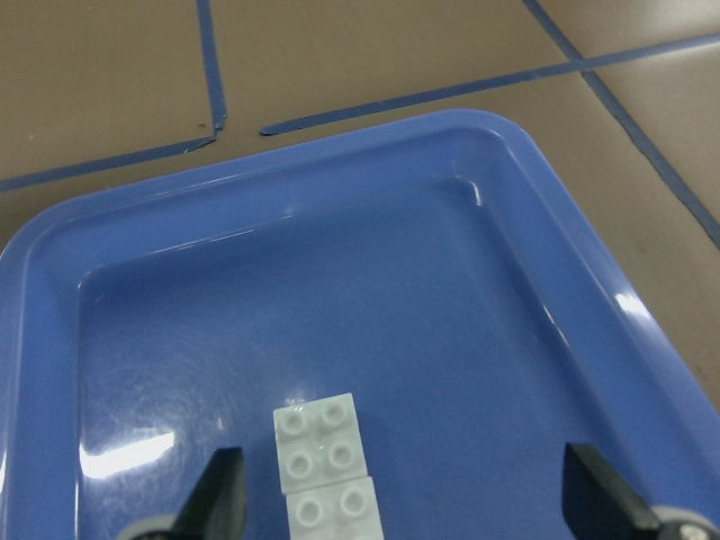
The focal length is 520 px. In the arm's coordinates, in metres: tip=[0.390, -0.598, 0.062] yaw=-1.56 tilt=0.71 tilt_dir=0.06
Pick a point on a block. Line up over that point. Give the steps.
Block: at (318, 443)
Going straight down, the gripper lands at: (401, 500)
Offset right in the image ≈ -0.030 m
Offset up in the image ≈ 0.017 m
Image right, in the arm's axes = (cos(yaw), sin(yaw)) = (cos(-1.56), sin(-1.56)) = (0.011, -1.000)
Image up, in the arm's axes = (-sin(yaw), cos(yaw)) = (1.000, 0.011)
Move = offset right × image right + offset up × image up = -0.030 × (0.011, -1.000) + 0.017 × (1.000, 0.011) = (0.017, 0.030) m
Target = tip + move = (0.390, -0.598) + (0.017, 0.030) = (0.407, -0.568) m
Distance to move = √(0.017² + 0.030²) = 0.034 m
Lined up already (within 0.02 m)? 0.034 ≥ 0.02, so no
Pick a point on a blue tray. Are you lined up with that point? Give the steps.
Blue tray: at (411, 264)
Going straight down, the gripper lands at: (401, 500)
Offset right in the image ≈ 0.011 m
Offset up in the image ≈ 0.110 m
Image right, in the arm's axes = (cos(yaw), sin(yaw)) = (cos(-1.56), sin(-1.56)) = (0.011, -1.000)
Image up, in the arm's axes = (-sin(yaw), cos(yaw)) = (1.000, 0.011)
Move = offset right × image right + offset up × image up = 0.011 × (0.011, -1.000) + 0.110 × (1.000, 0.011) = (0.110, -0.010) m
Target = tip + move = (0.390, -0.598) + (0.110, -0.010) = (0.500, -0.608) m
Distance to move = √(0.110² + (-0.010)²) = 0.110 m
Lined up (within 0.02 m)? 0.110 ≥ 0.02, so no
